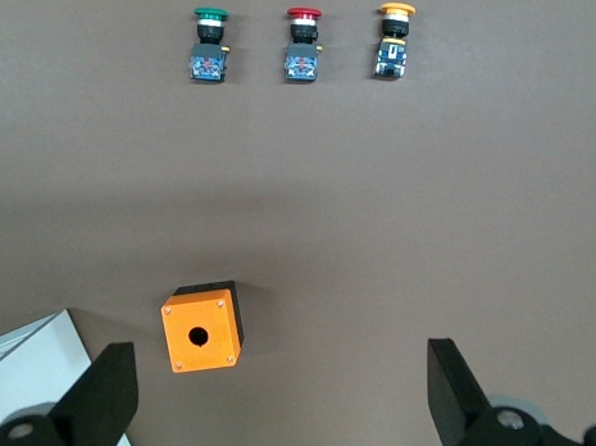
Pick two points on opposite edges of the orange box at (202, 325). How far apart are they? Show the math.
Actual size ~ 9.3 cm
Edge pixels: (196, 286), (209, 368)
Size in pixels = sqrt((209 - 196)**2 + (368 - 286)**2) = 83 px
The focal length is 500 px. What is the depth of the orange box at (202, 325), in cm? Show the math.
Depth = focal length * actual size / size in pixels = 500 * 9.3 / 83 = 56.0 cm
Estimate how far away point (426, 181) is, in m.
0.58
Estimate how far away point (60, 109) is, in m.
0.58
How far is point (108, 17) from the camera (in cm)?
56.7
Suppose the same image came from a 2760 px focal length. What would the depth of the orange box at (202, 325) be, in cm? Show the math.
Depth = focal length * actual size / size in pixels = 2760 * 9.3 / 83 = 309.3 cm
